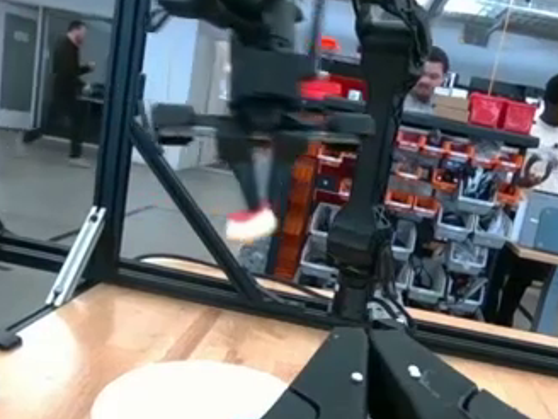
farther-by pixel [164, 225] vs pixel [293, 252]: 0.8 meters
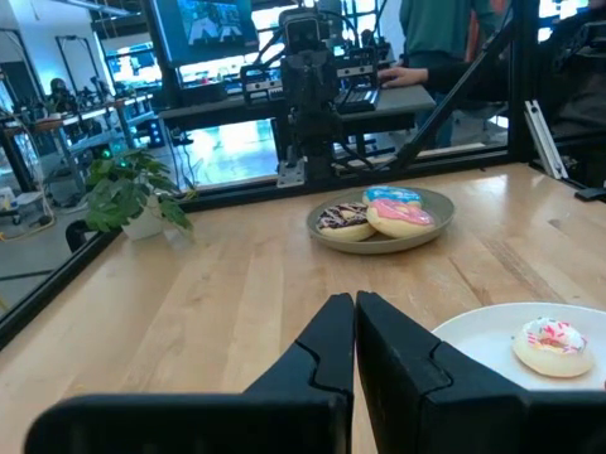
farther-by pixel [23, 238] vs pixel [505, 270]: 2.8 meters
